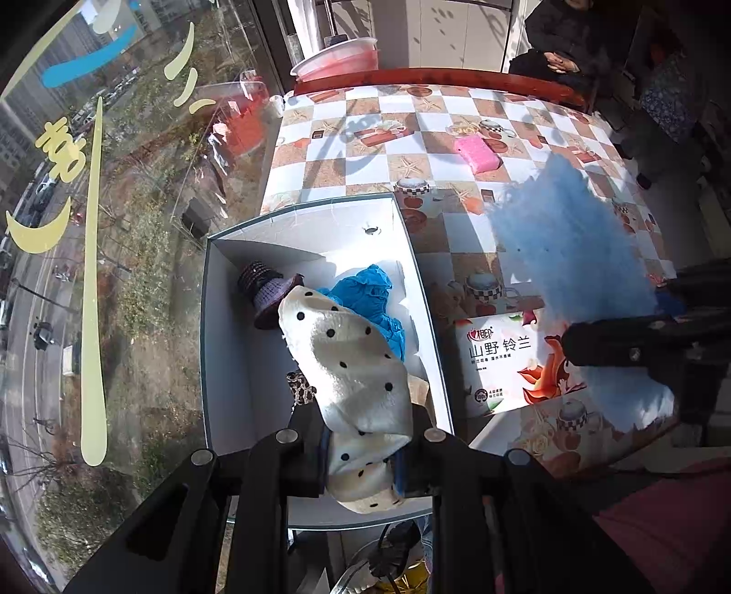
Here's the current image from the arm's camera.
which nearer the white open box seen at (228, 347) vs the spot at (286, 163)	white open box seen at (228, 347)
far object the blue cloth seen at (370, 292) vs the spot at (309, 131)	spot at (309, 131)
distant one of the leopard-print scrap seen at (299, 389), the spot at (337, 366)	leopard-print scrap seen at (299, 389)
Euclidean distance the leopard-print scrap seen at (299, 389) to the blue cloth seen at (370, 292) (mm)	131
